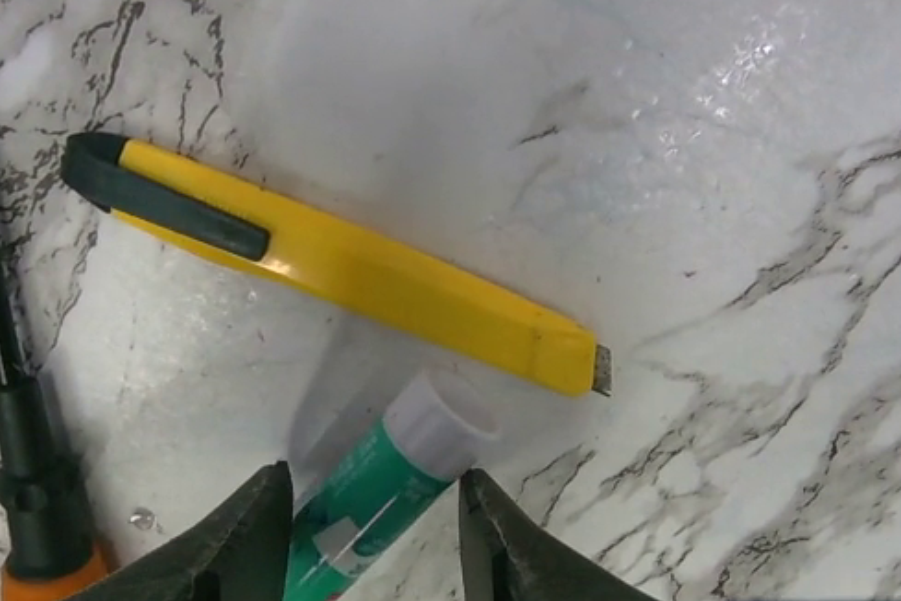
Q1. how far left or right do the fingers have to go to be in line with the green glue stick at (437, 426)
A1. Right by 0.012 m

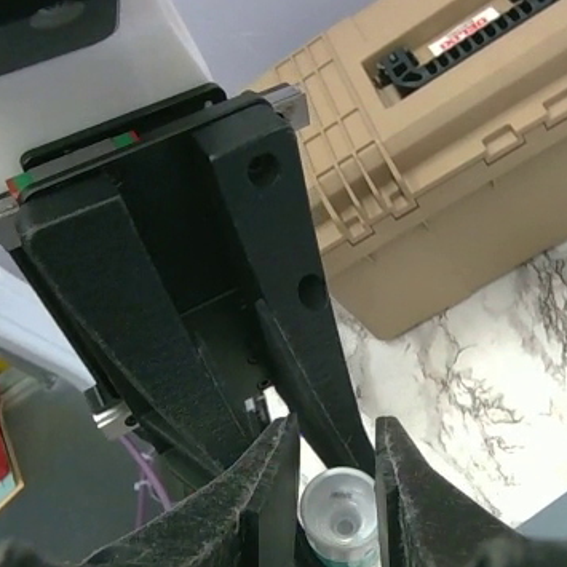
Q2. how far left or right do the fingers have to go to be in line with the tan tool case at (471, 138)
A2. Right by 0.089 m

